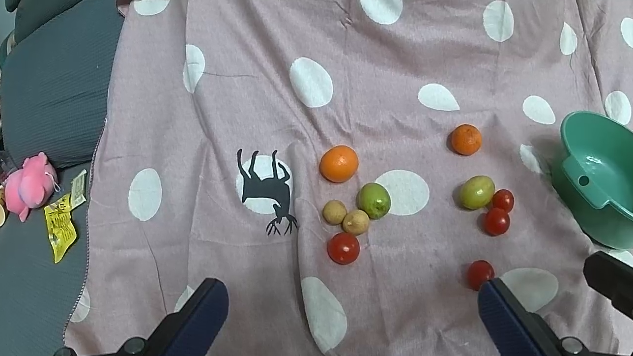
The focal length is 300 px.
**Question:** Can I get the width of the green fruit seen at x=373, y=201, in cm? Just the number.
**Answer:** 3.7

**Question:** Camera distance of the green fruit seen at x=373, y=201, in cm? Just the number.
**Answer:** 30.8

